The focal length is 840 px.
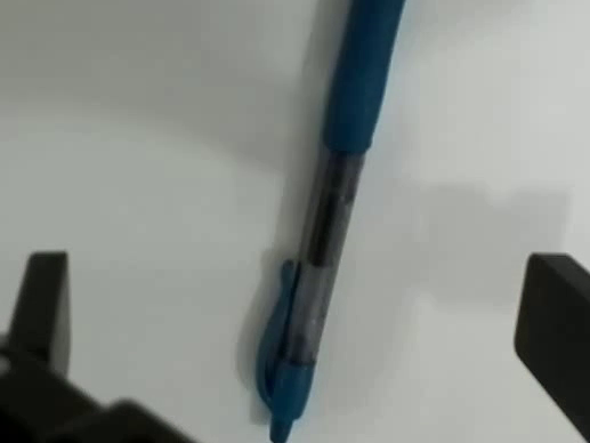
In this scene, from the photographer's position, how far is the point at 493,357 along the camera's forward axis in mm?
243

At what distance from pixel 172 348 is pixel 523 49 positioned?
11.3 cm

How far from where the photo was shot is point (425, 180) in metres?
0.214

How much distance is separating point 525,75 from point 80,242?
0.113 metres

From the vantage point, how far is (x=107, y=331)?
0.219m

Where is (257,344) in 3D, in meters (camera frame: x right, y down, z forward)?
(-0.011, 0.033, 0.228)

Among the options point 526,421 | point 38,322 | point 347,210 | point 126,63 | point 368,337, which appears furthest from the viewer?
point 526,421

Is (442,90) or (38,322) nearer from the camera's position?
(38,322)

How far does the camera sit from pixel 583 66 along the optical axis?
0.207m

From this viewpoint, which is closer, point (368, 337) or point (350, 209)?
point (350, 209)

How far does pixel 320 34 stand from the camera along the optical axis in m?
0.192

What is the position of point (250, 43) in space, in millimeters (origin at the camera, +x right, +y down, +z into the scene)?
(-10, -40, 190)

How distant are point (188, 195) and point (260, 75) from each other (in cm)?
3.4

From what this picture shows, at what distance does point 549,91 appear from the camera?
209mm

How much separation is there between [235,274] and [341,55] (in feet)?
0.206

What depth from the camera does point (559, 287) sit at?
157 millimetres

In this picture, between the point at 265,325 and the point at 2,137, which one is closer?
the point at 2,137

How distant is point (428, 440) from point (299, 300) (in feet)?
0.220

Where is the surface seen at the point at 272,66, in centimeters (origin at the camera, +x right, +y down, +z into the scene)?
(-0.5, -3.5, 19.3)

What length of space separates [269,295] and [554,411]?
0.300 feet

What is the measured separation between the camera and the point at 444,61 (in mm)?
200

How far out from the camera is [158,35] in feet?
0.607

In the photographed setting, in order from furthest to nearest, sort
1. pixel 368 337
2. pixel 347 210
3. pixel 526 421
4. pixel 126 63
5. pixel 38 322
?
pixel 526 421 > pixel 368 337 > pixel 347 210 > pixel 126 63 > pixel 38 322
